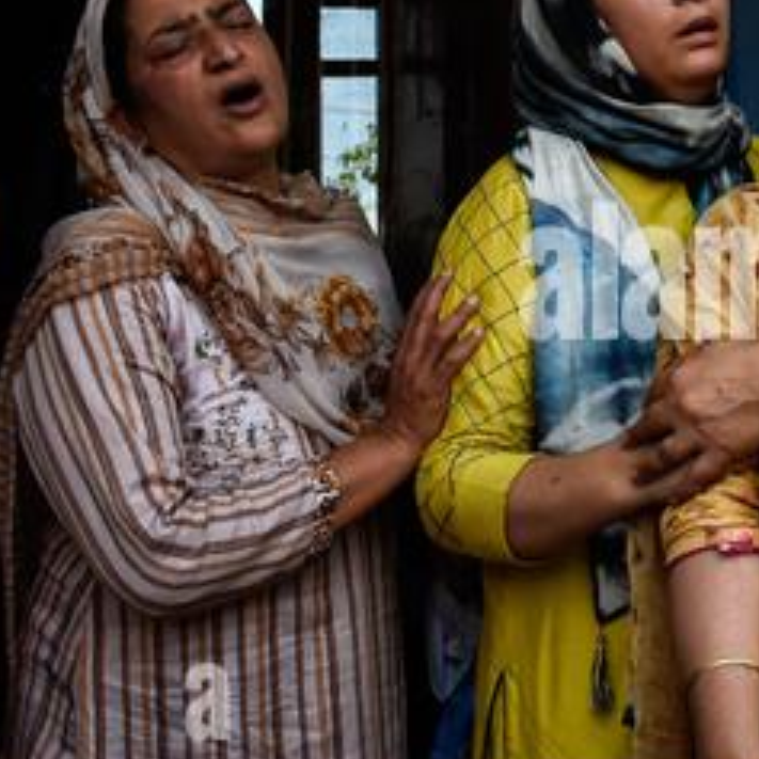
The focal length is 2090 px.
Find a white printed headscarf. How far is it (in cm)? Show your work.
Position in the image: (254, 254)
Endpoints: (68, 68), (376, 414)
Apparent span = √((376 − 68)² + (414 − 68)²) = 463 px
Actual span ≈ 50.4 cm
Depth = focal length × actual span / apparent span = 2090 × 50.4 / 463 = 227.5 cm
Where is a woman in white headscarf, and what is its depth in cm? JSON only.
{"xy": [206, 424], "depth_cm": 212.9}
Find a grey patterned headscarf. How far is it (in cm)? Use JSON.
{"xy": [610, 84], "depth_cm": 221.2}
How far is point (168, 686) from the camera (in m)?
2.12
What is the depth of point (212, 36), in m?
2.30
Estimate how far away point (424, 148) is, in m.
2.89
